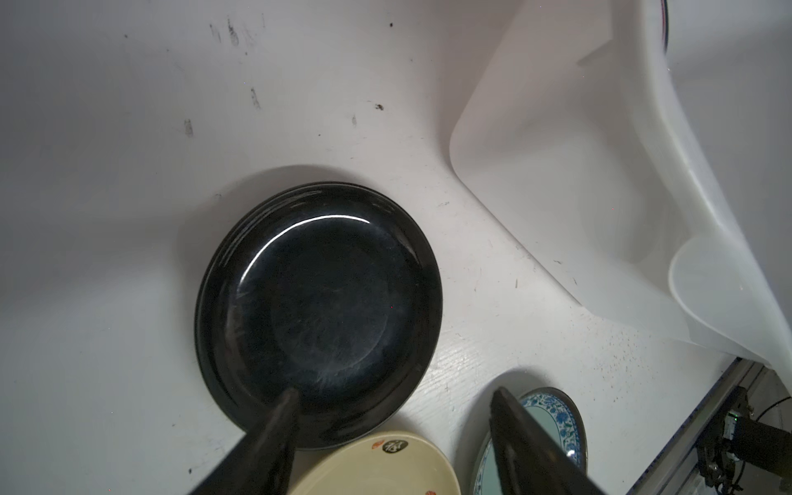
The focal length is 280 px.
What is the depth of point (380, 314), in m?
0.200
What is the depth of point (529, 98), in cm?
14.4
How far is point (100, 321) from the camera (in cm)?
13.7
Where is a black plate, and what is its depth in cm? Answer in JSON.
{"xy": [320, 308], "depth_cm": 18.2}
